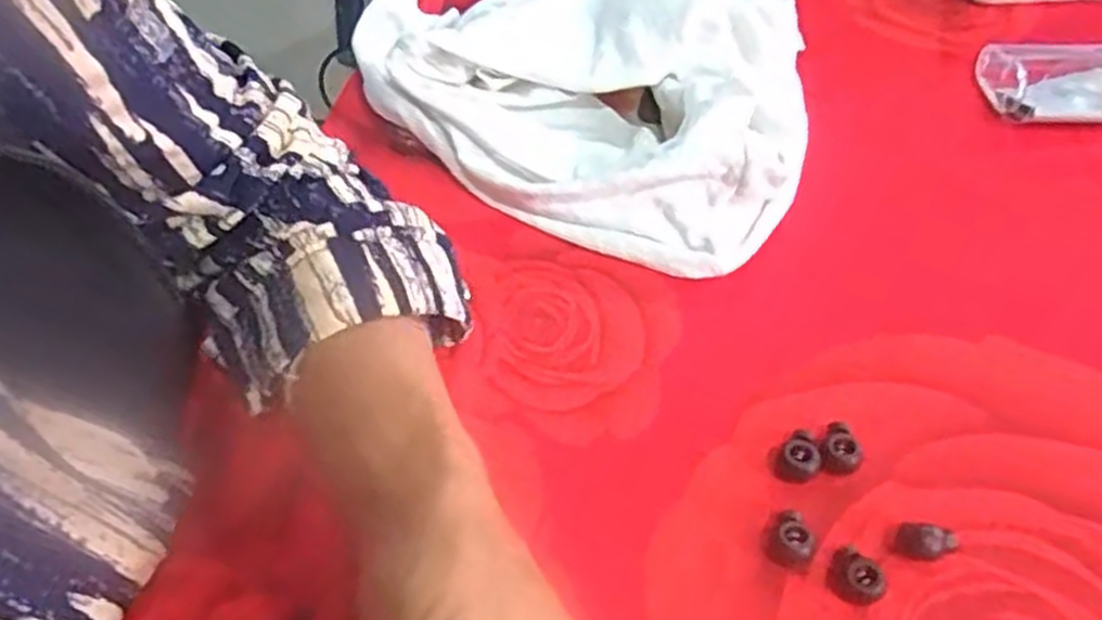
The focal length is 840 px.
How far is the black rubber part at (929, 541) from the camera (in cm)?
28.9
